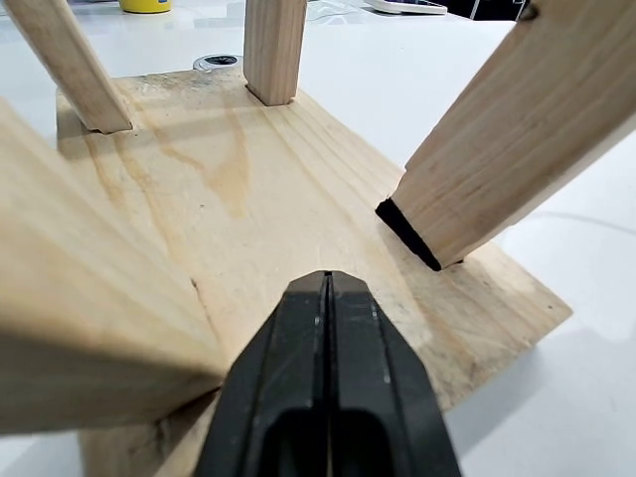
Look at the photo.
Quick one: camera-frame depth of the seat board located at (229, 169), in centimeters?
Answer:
about 15.7 cm
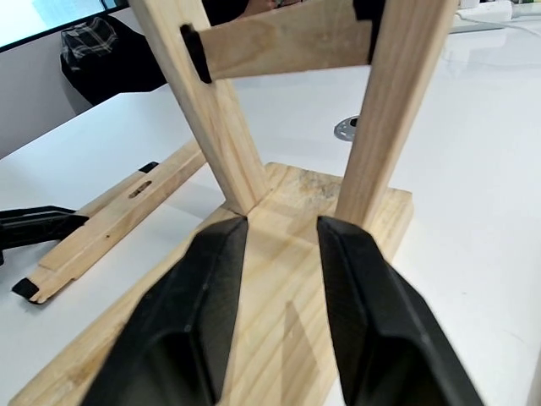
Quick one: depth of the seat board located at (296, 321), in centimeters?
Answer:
about 13.6 cm
